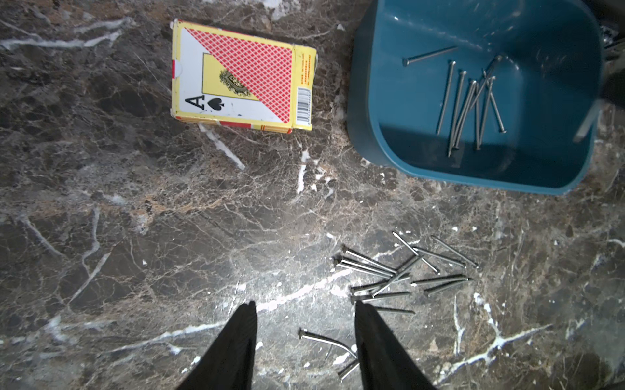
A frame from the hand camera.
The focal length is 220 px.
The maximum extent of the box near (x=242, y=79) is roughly 10.6 centimetres.
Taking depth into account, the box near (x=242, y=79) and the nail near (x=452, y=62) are 22.4 centimetres apart.
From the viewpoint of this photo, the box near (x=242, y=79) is 17.3 centimetres away.
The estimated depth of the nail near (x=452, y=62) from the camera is 23.7 centimetres.
